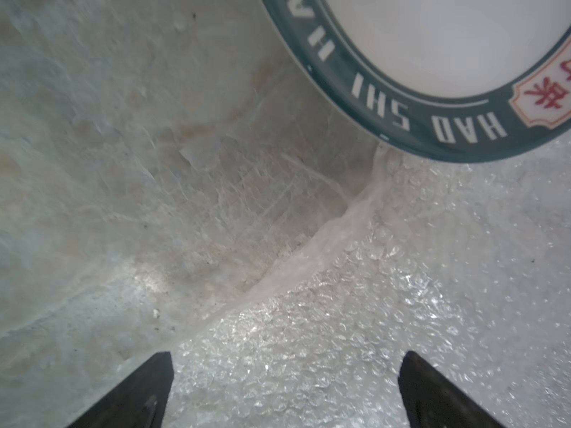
Question: Which side edge of the image is the round green-rimmed plate located at column 465, row 81 not close to, left or right?
Answer: Left

Question: Where would you grab the bubble wrap located at column 474, row 265, its right or left side, to pull it in toward the middle of the image?
Answer: Left

